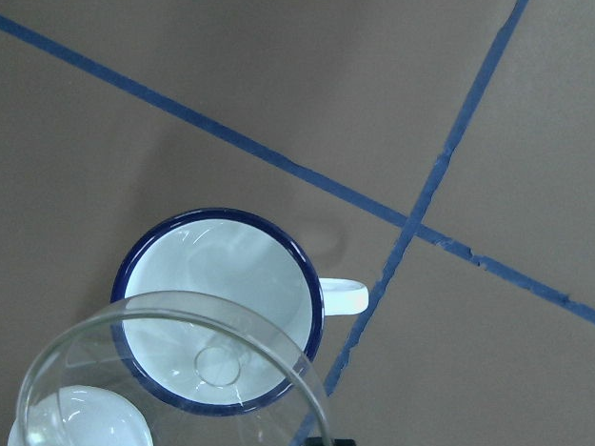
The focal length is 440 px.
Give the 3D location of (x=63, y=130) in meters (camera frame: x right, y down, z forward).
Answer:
(-0.160, -0.063, 0.303)

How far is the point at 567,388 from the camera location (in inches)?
12.04

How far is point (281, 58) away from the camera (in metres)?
0.296

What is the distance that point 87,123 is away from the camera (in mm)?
302

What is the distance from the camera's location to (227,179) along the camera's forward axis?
302 mm

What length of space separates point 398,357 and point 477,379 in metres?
0.057

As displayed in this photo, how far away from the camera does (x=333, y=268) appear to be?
305mm

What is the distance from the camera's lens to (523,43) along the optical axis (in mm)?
291

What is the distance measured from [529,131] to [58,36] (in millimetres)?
324

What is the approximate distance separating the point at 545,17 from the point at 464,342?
0.734 feet

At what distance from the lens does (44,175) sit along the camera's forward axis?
1.000 ft

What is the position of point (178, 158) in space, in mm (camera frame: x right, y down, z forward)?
(-81, -44, 301)

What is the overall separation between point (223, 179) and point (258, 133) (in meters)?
0.039

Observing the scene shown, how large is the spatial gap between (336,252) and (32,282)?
213 mm

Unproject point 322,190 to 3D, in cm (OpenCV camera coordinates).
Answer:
(1.7, -2.2, 30.1)

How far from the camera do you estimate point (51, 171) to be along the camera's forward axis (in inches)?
11.98

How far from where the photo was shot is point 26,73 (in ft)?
0.991

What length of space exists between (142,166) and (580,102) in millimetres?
295
